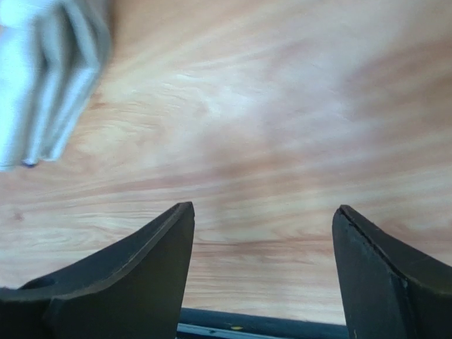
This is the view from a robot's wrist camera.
Question: what's the forward distance to the grey cloth at (49, 52) from the fingertips along the approach axis
Report lengths in inches. No need to be exact.
Answer: Approximately 5 in.

Question: Which way should I jog the tool to line it up with the grey cloth at (49, 52), left or right?
Answer: Left.

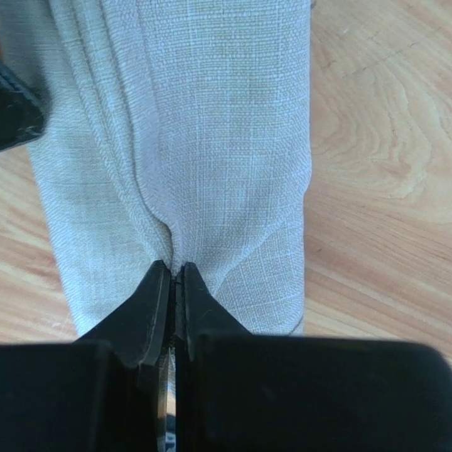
Question: what's the forward distance to the grey cloth at (169, 152) from the fingertips along the approach axis
Report lengths in inches. No need to be exact.
Answer: Approximately 1 in.

